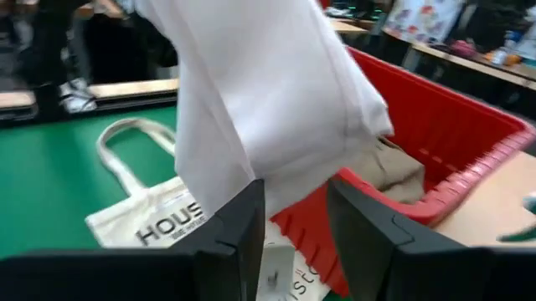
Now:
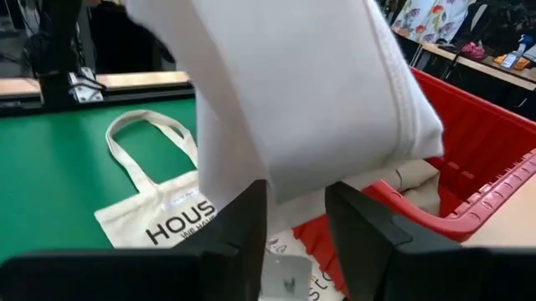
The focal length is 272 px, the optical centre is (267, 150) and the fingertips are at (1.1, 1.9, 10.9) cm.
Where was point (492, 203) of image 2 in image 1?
[458, 190]
